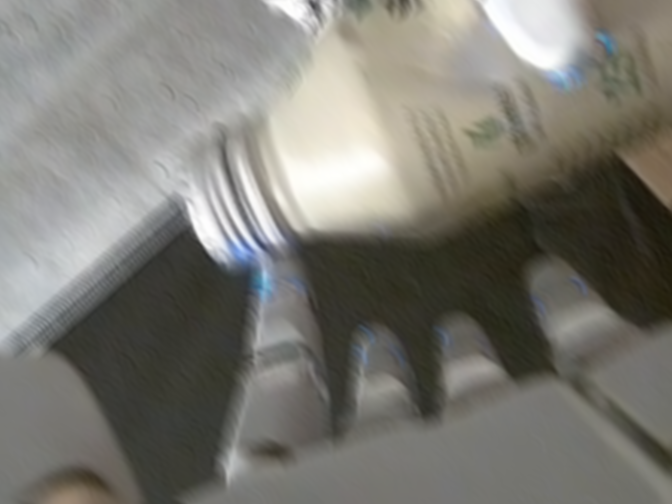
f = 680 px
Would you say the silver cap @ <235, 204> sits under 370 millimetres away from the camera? yep
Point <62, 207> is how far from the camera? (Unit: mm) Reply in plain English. Relative to the camera, point <62, 207> sits at a depth of 1003 millimetres.
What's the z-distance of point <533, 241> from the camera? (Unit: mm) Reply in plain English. The camera sees point <533, 241> at a depth of 698 millimetres.
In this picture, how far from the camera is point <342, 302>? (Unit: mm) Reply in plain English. Point <342, 302> is at a depth of 772 millimetres.
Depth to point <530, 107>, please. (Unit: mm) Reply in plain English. Judging by eye, point <530, 107> is 179 millimetres from the camera.
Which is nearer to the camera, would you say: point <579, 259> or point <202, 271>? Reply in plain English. In this photo, of point <579, 259> and point <202, 271>, the one closer to the camera is point <579, 259>.
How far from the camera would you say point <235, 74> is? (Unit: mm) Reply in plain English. The picture puts point <235, 74> at a depth of 967 millimetres.
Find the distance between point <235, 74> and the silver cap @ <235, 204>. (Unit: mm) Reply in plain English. Straight-line distance, point <235, 74> to the silver cap @ <235, 204>: 813 millimetres.
